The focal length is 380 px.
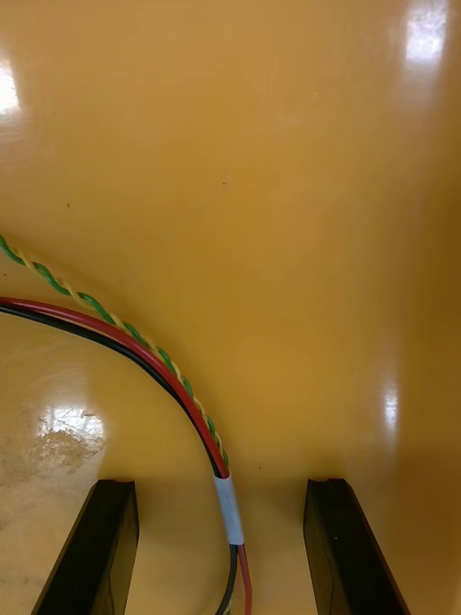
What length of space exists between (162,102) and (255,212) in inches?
1.08

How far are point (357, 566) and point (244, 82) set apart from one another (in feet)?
0.321

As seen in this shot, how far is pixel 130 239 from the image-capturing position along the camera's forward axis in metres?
0.080

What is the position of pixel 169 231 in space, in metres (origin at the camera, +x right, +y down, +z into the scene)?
(-0.011, -0.016, 0.079)

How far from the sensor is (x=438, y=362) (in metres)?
0.091

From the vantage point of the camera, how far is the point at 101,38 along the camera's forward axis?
0.220 ft

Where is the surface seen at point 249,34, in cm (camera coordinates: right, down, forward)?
(0.5, -4.9, 6.7)

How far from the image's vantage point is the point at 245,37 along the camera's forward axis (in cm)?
6.7

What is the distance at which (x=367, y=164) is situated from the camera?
0.247ft

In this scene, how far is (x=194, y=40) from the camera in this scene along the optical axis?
0.221 ft

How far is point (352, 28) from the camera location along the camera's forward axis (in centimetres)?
6.7

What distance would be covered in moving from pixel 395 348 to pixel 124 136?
2.97 inches

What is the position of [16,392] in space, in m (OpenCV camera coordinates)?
(-0.050, 0.021, 0.091)

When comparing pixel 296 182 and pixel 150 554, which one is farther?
pixel 150 554

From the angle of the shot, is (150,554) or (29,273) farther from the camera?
(150,554)

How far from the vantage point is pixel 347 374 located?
0.092 meters

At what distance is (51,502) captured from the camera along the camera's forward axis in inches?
4.04

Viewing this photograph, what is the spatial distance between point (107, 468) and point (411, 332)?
0.276 feet

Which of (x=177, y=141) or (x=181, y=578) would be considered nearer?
(x=177, y=141)

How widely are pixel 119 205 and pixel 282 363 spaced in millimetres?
51

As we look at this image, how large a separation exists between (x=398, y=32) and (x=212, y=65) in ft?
0.111
